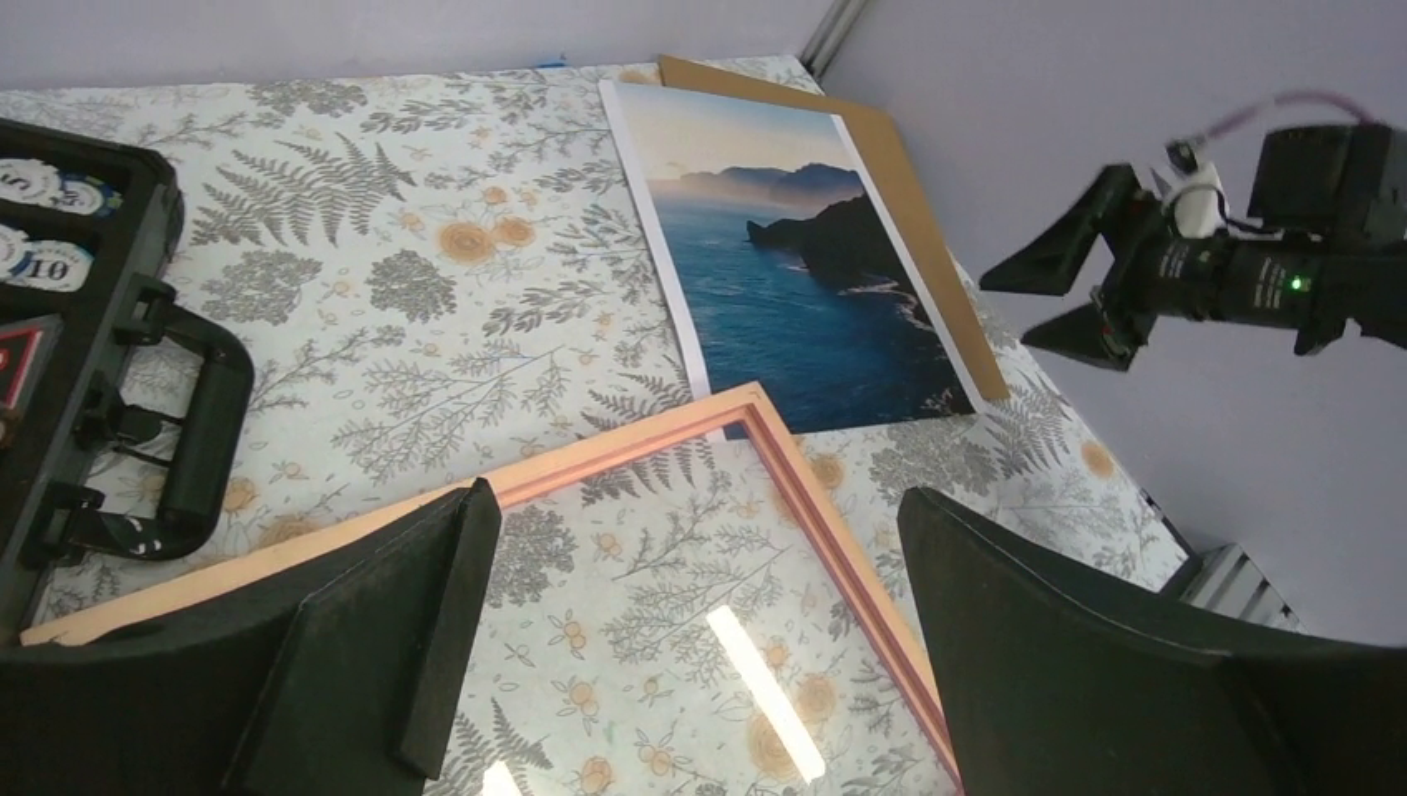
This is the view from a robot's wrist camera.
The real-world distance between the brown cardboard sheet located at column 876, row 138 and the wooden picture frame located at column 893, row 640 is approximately 23 inches.
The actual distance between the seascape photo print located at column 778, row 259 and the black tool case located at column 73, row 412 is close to 20 inches.
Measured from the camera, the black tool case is 13 inches away.
